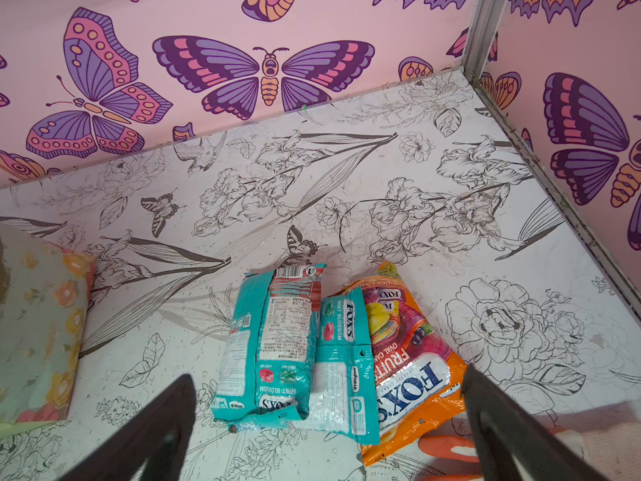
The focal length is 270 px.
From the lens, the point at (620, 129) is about 12 inches away.
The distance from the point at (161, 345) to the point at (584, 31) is 26 inches.
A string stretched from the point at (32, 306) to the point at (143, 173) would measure 11 inches.
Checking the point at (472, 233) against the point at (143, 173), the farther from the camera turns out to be the point at (143, 173).
